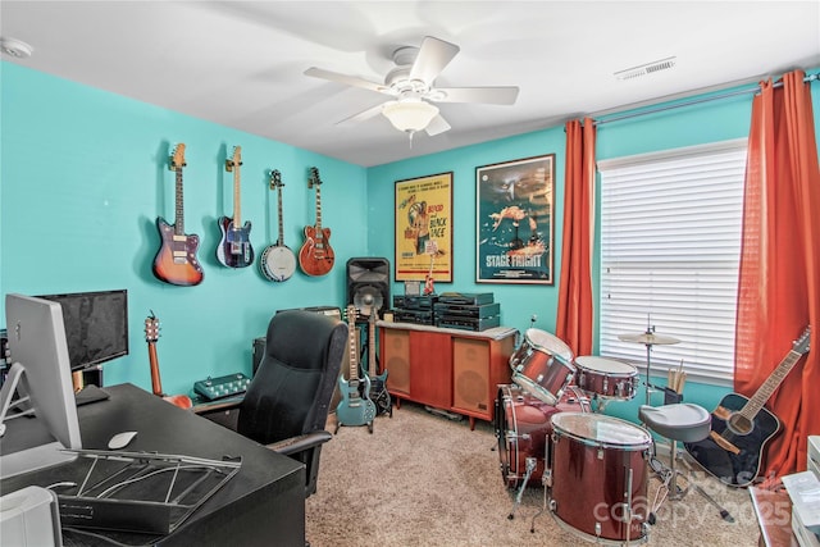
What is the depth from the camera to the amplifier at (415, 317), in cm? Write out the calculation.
Opposite edges: (393, 316), (433, 318)
True size parallel to the image plane ≈ 36.6 cm
Apparent size = √((433 − 393)² + (318 − 316)²) = 40 px
Focal length ≈ 370 px
Depth = focal length × true size / apparent size = 370 × 36.6 / 40 = 338.6 cm
